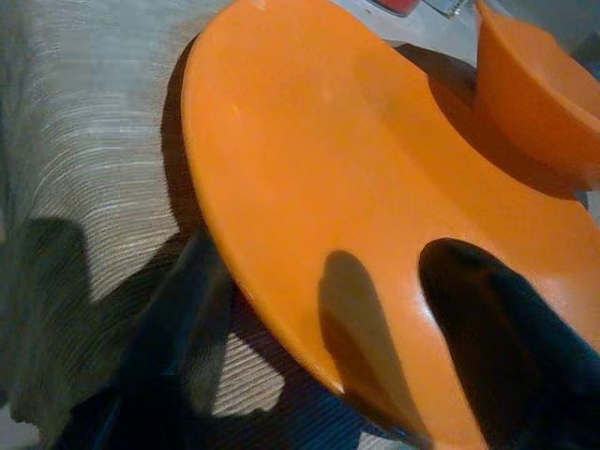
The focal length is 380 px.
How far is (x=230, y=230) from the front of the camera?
0.304ft

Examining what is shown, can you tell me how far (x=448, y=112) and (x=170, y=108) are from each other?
0.551ft

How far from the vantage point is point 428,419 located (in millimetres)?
90

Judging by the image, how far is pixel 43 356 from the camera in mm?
98

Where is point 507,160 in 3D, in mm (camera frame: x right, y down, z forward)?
(121, -39, 226)

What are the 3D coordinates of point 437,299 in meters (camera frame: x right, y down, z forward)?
(0.031, 0.017, 0.089)

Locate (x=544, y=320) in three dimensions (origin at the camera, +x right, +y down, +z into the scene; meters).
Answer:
(0.042, 0.016, 0.067)

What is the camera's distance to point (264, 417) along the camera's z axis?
88 millimetres

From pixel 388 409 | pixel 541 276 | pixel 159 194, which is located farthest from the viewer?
pixel 541 276

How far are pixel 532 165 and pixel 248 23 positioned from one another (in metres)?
0.181

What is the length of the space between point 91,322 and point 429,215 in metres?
0.131

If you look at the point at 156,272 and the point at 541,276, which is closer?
the point at 156,272

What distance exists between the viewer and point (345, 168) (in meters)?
0.152

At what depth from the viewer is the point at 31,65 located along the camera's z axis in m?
0.127

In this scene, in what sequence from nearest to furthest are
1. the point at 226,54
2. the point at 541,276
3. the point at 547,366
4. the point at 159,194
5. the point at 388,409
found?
the point at 547,366 < the point at 388,409 < the point at 159,194 < the point at 226,54 < the point at 541,276

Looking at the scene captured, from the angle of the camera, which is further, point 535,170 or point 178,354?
point 535,170

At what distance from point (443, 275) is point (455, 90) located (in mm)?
199

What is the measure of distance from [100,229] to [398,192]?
0.114m

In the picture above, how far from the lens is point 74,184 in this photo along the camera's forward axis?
10.6 centimetres

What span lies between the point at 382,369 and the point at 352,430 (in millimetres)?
17

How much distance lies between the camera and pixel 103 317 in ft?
0.295

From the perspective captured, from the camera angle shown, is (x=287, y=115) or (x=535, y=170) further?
(x=535, y=170)

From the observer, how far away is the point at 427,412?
0.302 ft
